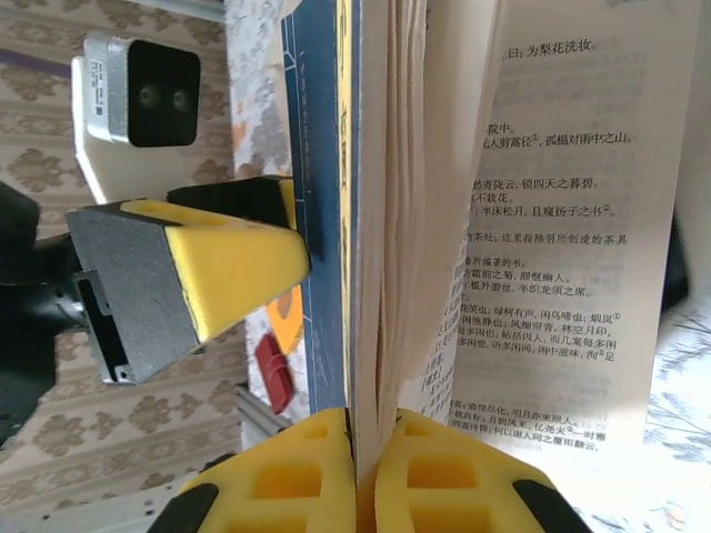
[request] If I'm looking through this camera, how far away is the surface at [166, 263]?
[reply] Approximately 12.5 cm.
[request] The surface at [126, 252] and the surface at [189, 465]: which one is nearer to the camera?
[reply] Pretty sure it's the surface at [126, 252].
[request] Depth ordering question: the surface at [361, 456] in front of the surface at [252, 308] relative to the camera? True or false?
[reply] True
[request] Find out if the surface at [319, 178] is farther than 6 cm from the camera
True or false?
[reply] True
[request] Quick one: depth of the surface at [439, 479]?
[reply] The camera is 7.2 cm from the surface at [439, 479].
